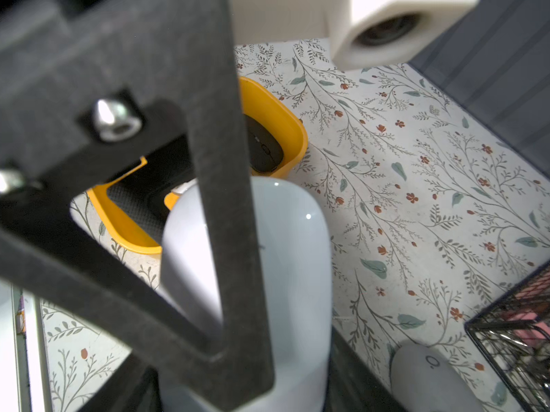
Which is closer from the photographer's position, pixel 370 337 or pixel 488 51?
pixel 370 337

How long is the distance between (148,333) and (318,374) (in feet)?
0.173

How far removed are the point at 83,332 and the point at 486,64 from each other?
2.344ft

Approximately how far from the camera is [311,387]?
7.2 centimetres

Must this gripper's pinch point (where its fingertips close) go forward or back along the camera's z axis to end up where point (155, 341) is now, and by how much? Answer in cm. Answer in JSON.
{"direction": "back", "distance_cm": 4.8}

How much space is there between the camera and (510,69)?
1.460 ft

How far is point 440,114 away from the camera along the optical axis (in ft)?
1.515

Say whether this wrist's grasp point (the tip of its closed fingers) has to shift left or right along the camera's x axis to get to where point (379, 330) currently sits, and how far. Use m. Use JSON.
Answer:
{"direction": "right", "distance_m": 0.123}

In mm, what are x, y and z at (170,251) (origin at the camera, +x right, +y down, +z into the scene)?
(-32, 13, 67)

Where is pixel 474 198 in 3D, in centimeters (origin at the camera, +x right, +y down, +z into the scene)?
(28.9, -1.0, 38.3)

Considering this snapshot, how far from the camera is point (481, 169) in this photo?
0.415 meters

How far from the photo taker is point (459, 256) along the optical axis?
1.089ft

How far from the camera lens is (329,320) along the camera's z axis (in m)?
0.075

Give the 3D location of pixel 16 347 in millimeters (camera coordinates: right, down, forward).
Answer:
(-246, 127, 190)

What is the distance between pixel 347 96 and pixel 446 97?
200 millimetres

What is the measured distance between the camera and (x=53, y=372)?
189 mm

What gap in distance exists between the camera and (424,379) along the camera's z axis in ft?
0.764

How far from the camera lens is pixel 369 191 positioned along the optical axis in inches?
13.87

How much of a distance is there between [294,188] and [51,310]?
28.6 centimetres

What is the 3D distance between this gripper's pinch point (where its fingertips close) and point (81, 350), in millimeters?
218

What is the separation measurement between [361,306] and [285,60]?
42.4 centimetres

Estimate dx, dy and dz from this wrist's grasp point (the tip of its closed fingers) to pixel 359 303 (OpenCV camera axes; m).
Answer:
(0.105, 0.053, 0.182)

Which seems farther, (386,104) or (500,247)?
(386,104)

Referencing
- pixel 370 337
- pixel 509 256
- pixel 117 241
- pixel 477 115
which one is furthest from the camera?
pixel 477 115

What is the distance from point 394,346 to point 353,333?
0.145 ft

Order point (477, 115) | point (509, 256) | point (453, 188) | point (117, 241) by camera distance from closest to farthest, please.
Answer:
point (117, 241) < point (509, 256) < point (453, 188) < point (477, 115)

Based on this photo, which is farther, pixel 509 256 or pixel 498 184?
pixel 498 184
